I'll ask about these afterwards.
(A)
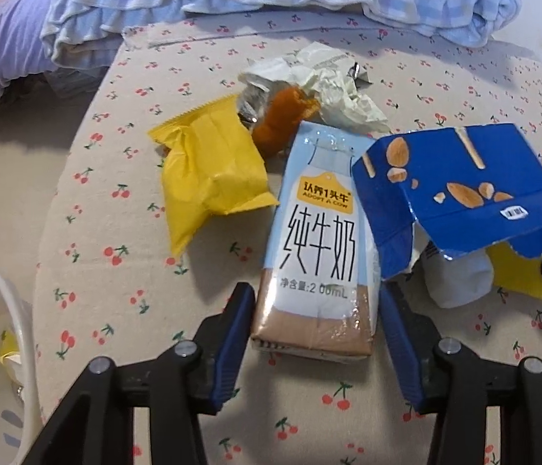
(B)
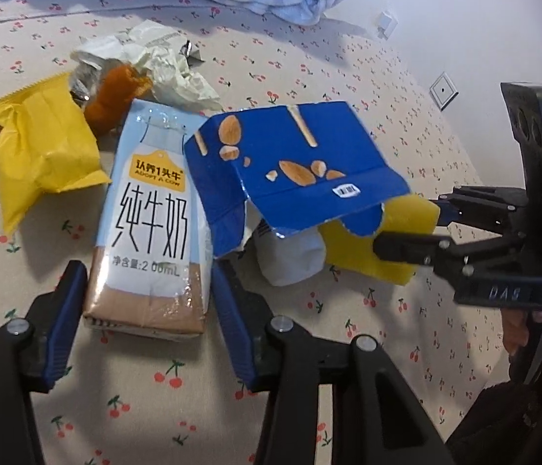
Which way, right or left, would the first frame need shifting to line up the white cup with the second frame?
left

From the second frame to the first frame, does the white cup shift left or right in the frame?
right

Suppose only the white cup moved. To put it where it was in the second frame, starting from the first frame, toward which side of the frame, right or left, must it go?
left

